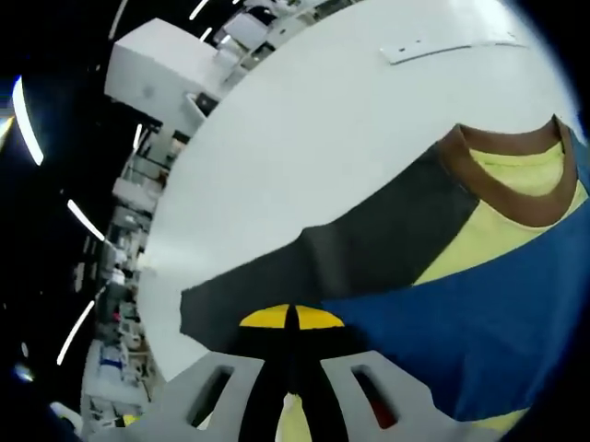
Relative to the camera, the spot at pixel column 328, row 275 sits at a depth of 5.3 in.
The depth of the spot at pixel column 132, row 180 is 168.4 in.
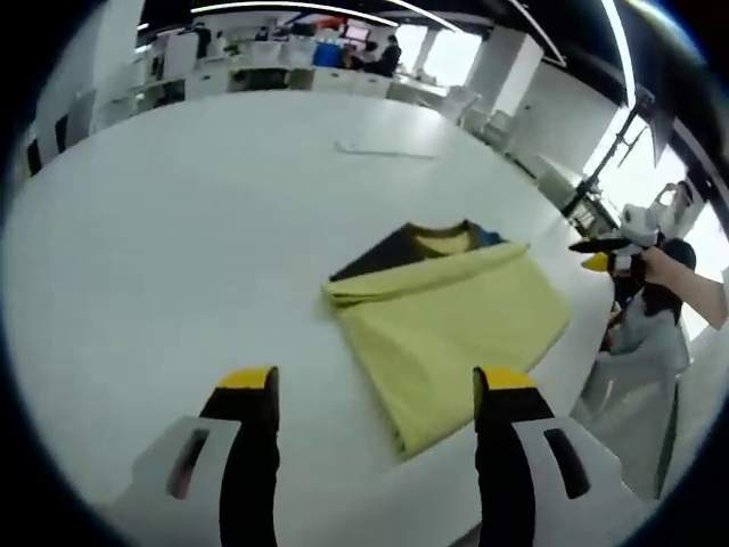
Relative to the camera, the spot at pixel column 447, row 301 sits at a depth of 10.0 in.
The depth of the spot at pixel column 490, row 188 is 21.1 in.
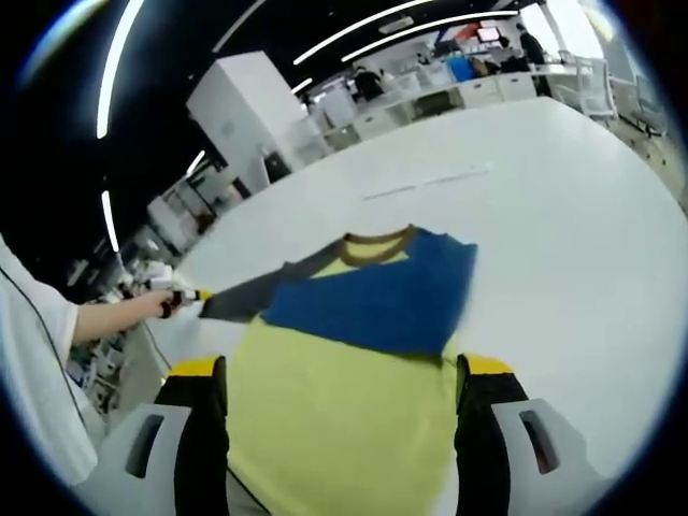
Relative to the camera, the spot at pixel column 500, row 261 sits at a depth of 8.6 in.
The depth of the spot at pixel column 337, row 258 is 15.4 in.
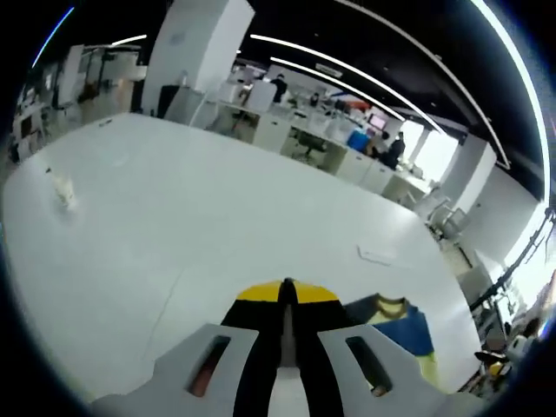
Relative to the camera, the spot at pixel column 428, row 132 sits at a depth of 187.4 in.
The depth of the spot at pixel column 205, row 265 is 13.3 in.
